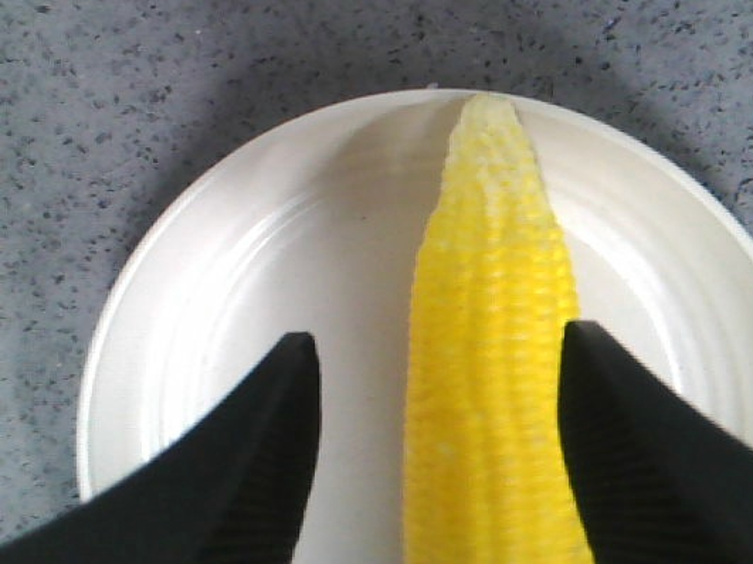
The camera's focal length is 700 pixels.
Left/right offset of the corn with respect to the end effector?
Answer:
right by 0.012 metres
What's the end-effector-frame vertical offset between the gripper's line and the corn?
Answer:
down by 0.053 metres
Give me the range from the camera to the corn.
Answer:
0.165 metres
